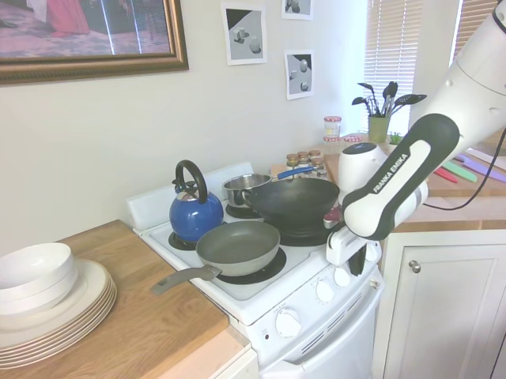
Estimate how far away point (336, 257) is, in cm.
68.1
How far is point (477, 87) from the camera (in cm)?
38.8
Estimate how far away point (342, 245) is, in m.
0.675
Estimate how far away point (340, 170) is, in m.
0.650
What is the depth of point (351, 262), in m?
0.778
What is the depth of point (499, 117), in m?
0.395
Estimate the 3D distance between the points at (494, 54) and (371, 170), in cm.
28.1
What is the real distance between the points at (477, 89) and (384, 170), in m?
0.156
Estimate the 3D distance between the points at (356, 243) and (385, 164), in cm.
28.3
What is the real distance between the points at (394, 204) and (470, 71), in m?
0.206
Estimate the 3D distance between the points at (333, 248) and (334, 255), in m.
0.017
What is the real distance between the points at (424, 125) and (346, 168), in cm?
21.5
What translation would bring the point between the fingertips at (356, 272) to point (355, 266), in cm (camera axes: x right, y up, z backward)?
-1.3, 2.1, 2.6
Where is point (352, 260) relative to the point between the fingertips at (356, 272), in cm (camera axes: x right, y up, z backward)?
-2.2, 3.5, 3.0
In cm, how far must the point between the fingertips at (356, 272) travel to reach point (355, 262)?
5.2
